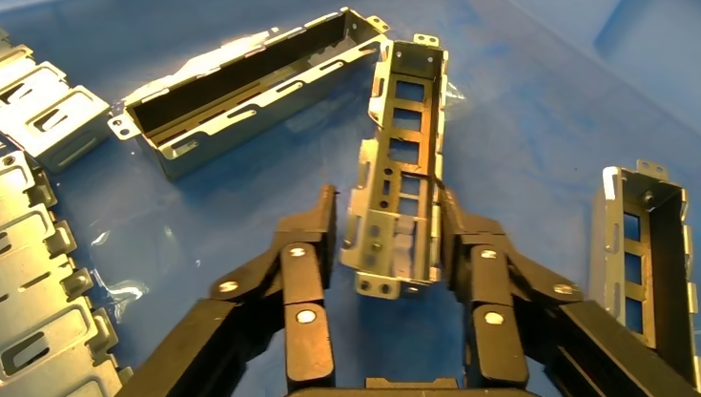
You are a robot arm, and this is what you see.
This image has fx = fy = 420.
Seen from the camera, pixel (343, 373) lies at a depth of 148 mm.
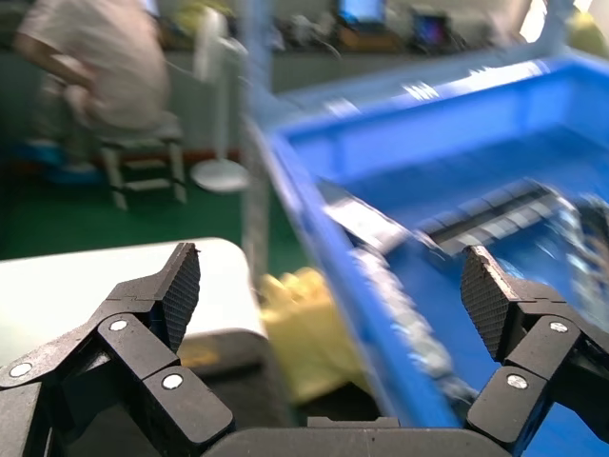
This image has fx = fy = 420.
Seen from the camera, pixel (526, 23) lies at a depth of 3196 mm.
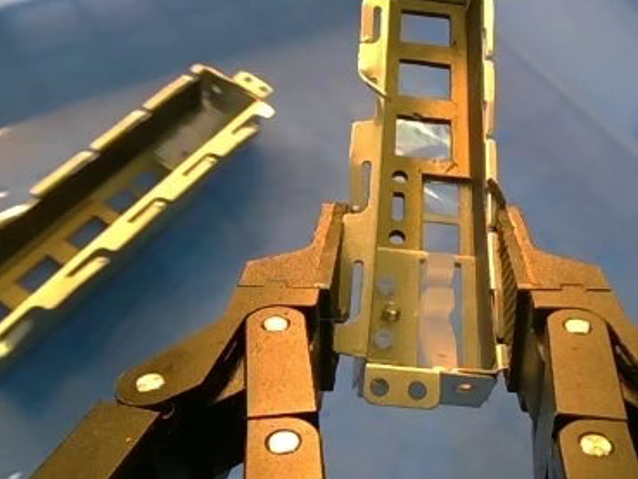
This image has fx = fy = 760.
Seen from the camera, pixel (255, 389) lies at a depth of 95 mm.
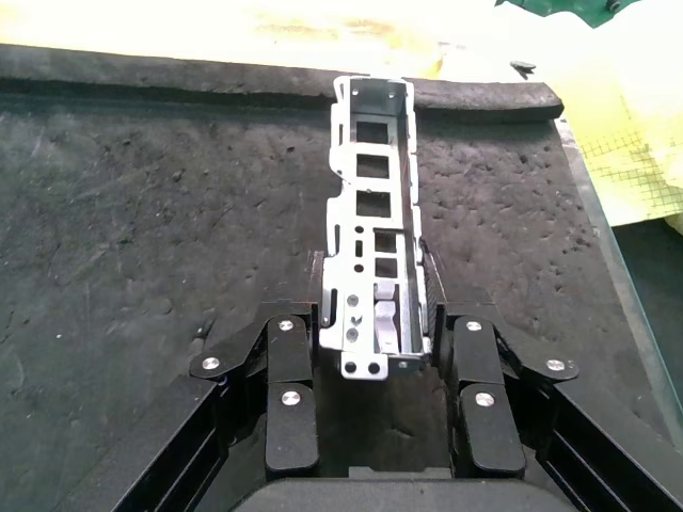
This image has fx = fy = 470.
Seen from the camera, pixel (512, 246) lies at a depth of 207 mm.
